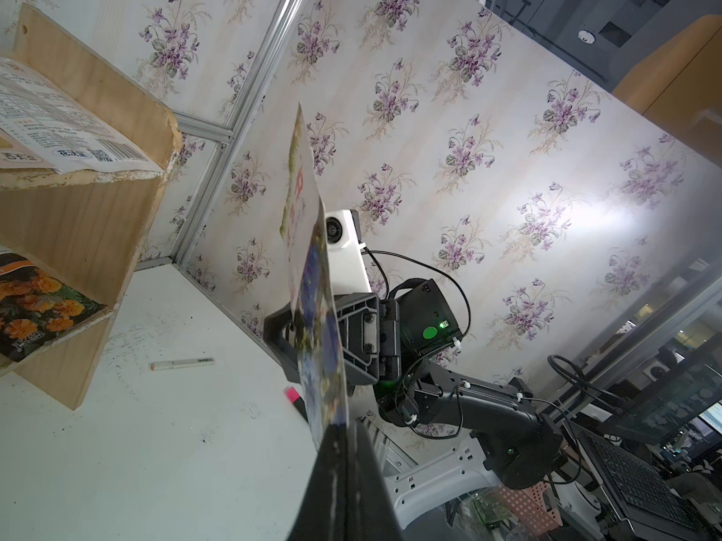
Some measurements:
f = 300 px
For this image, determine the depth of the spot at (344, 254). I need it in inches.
10.7 inches
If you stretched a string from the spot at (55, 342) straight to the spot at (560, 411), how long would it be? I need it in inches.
35.7 inches
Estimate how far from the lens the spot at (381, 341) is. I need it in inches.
10.0 inches
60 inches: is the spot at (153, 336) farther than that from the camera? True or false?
false
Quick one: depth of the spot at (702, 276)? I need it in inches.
24.2 inches
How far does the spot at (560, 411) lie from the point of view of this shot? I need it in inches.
27.7 inches
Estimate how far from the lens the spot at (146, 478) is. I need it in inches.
18.6 inches
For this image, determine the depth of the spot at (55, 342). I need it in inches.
13.4 inches
